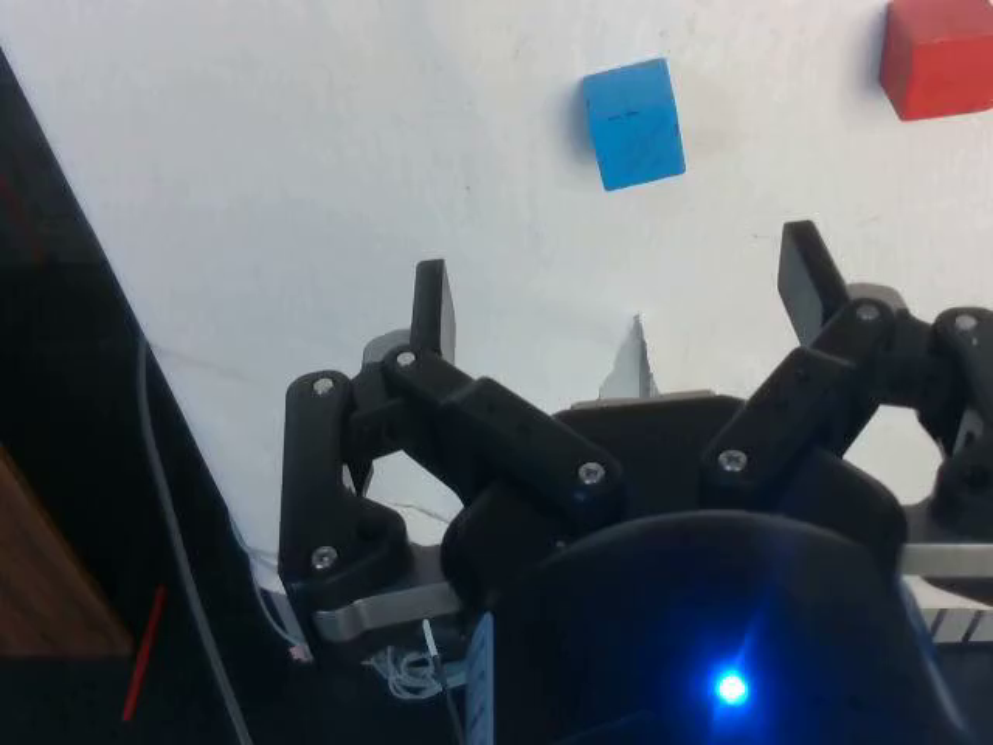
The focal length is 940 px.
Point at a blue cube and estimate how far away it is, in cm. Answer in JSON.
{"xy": [632, 117], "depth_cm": 52.6}
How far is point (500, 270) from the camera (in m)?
0.669
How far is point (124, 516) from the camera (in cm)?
134.5
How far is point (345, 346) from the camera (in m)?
0.727
